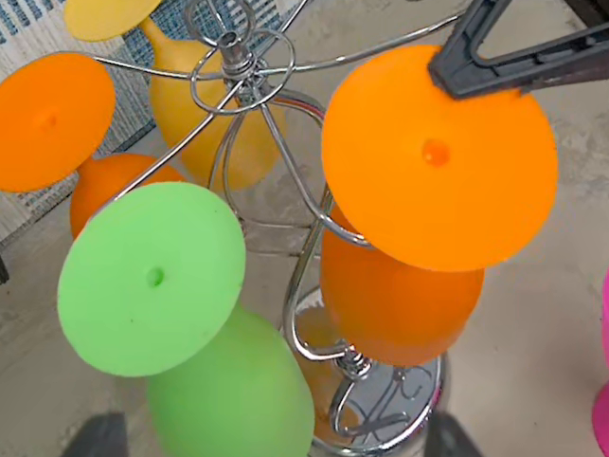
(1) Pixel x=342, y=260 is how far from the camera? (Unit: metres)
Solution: 0.301
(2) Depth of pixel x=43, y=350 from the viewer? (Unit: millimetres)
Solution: 655
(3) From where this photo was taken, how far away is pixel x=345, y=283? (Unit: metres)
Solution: 0.302
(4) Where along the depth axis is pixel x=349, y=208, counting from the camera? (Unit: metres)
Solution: 0.204
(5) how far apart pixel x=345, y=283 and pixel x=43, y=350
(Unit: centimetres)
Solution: 45.8
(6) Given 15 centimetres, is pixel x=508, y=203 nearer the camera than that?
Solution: No
